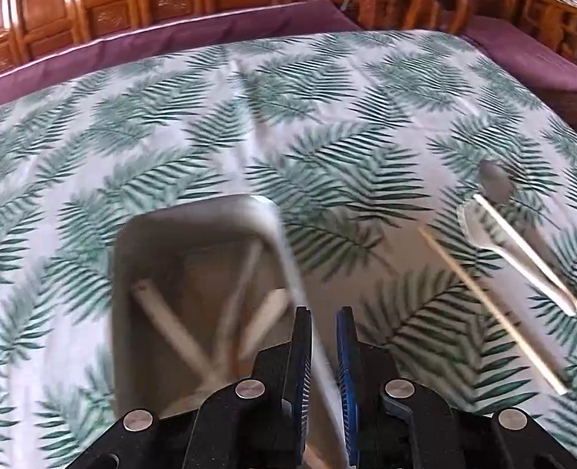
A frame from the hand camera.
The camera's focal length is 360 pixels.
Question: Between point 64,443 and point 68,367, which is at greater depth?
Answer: point 68,367

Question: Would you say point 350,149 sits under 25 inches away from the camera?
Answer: yes

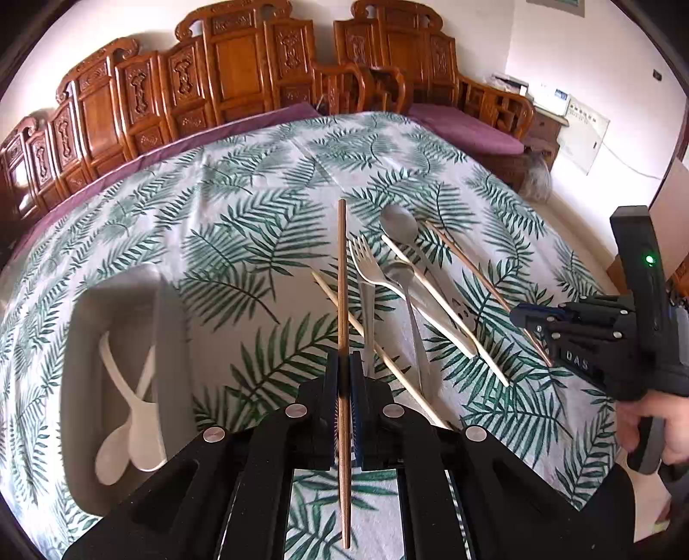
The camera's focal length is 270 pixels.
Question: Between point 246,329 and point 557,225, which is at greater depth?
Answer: point 557,225

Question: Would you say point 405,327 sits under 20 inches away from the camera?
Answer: yes

